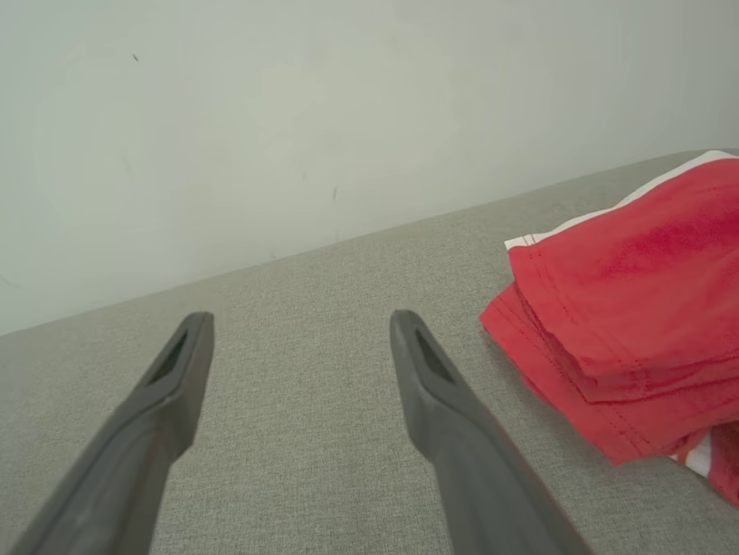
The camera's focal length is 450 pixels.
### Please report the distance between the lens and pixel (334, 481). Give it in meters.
Roughly 0.238 meters.

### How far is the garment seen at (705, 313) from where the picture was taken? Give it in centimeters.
It's 18.3 centimeters away.

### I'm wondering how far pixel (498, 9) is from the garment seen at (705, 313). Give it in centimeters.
It's about 44.3 centimeters.

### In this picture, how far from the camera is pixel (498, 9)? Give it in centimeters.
Maybe 50.1 centimeters.

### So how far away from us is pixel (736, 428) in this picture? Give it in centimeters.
About 20.0 centimeters.

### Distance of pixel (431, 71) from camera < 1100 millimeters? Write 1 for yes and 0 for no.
1

